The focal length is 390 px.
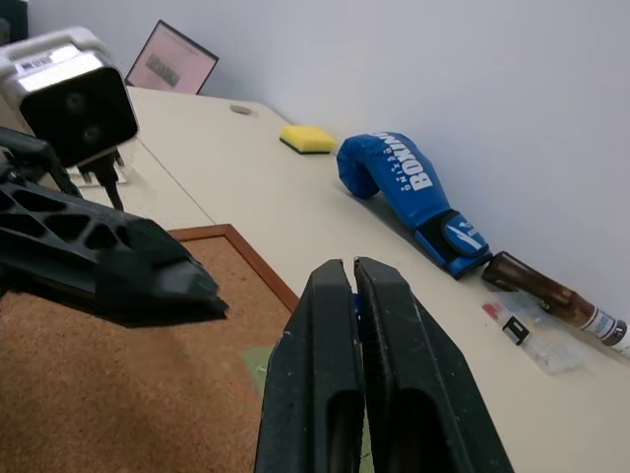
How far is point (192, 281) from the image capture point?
4.23 inches

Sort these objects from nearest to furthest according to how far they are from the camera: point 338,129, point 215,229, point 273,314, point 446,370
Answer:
point 446,370 < point 273,314 < point 215,229 < point 338,129

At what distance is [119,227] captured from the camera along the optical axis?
0.10 metres

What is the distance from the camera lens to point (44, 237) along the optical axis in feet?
0.32

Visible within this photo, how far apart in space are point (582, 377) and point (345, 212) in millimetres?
347

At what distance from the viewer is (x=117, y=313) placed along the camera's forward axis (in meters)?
0.10

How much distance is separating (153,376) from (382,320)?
8.34 inches

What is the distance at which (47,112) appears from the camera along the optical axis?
0.477ft

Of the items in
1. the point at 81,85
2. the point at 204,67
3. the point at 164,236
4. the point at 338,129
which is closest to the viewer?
the point at 164,236

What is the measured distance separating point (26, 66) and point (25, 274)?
0.09m

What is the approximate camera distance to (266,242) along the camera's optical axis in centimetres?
42.5

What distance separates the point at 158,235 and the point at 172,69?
3.291 ft

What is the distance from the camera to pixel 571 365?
0.42 metres

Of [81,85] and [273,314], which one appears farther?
[273,314]

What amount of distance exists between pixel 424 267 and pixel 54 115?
45.3cm

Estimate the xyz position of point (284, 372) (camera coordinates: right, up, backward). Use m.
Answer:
(-0.004, -0.022, -0.064)

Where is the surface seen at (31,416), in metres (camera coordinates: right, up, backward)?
(-0.143, -0.092, -0.196)

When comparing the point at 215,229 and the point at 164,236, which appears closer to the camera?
the point at 164,236

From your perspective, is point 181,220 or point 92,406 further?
point 181,220

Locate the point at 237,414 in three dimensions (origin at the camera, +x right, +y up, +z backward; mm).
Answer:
(-44, -109, -236)

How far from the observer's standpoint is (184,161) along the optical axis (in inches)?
20.87

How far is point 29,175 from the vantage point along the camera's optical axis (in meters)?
0.13

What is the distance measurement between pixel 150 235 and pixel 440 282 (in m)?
0.45
